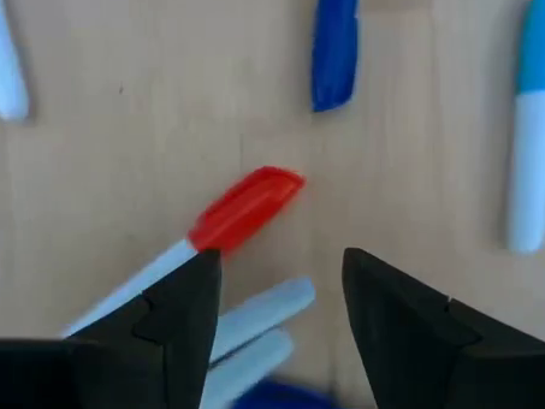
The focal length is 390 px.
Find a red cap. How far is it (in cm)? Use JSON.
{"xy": [235, 218], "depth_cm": 11.4}
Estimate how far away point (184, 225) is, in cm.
12.3
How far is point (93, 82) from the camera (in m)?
0.12
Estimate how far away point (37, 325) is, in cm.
12.0
